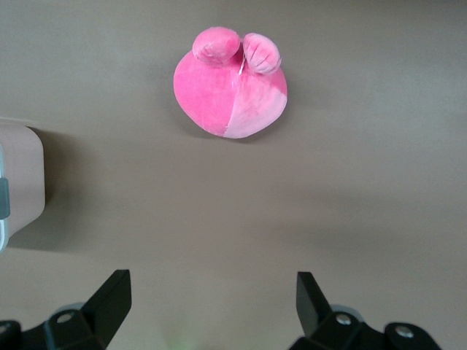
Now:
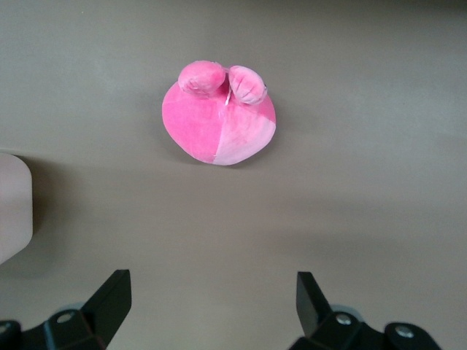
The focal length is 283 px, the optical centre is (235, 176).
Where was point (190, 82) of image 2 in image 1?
[204, 49]
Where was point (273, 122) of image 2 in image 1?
[284, 95]
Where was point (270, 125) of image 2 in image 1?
[282, 98]
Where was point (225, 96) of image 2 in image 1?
[238, 65]
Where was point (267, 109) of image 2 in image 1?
[279, 81]
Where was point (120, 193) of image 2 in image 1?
[130, 166]
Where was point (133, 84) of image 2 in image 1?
[144, 56]
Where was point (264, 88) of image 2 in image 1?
[279, 57]
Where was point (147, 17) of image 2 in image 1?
out of view
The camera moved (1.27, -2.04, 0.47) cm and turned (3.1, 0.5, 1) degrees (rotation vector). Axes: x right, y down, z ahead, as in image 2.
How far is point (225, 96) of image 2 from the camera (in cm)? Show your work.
Same point in image 1: (238, 65)
Lens distortion: small
Without the rotation = (238, 65) rotated by (-3.1, -0.5, -1) degrees = (234, 82)
Parallax in y = 82 - 96 = -14 px
Pixels from centre = 82 - 176 = -94 px
Depth = (focal length · move down - pixels from centre · move ahead) / parallax = (283 · (-2.04) - (-94) · 0.47) / (-14) = (-577.32 - (-44.18)) / (-14) = -533.14 / (-14) = 38.1 cm
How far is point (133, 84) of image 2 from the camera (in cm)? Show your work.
Same point in image 1: (144, 56)
Lens distortion: small
Without the rotation = (144, 56) rotated by (-3.1, -0.5, -1) degrees = (141, 75)
Parallax in y = 75 - 84 = -9 px, too small to triangulate
Depth by eye ≈ 52.3 cm
